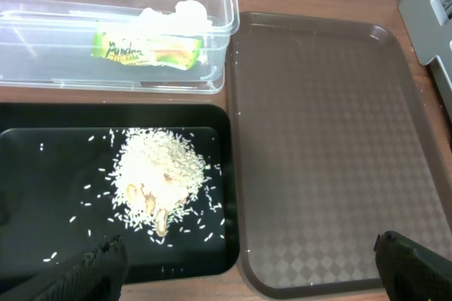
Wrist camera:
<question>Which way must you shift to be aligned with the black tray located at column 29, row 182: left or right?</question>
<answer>Left.</answer>
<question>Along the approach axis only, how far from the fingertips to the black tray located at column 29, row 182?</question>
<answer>180 mm.</answer>
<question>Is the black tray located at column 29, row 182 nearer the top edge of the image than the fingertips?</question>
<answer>Yes.</answer>
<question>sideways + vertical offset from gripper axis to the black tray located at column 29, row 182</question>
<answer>236 mm left, 91 mm down.</answer>
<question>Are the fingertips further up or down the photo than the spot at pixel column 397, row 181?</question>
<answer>Down.</answer>
